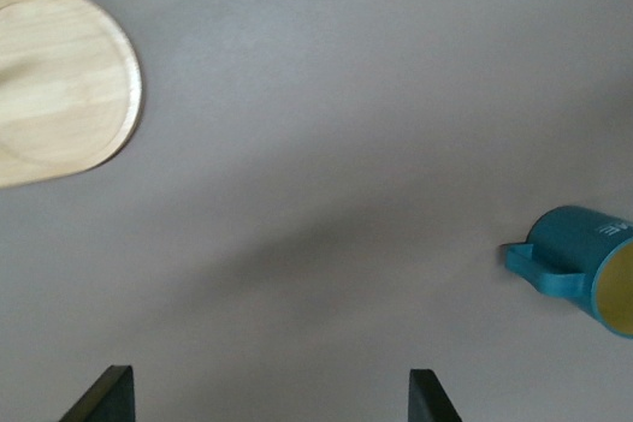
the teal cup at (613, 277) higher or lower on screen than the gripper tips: higher
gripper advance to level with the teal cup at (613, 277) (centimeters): 23
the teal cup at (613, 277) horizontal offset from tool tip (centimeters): right by 28
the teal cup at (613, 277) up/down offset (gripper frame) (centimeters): down by 2
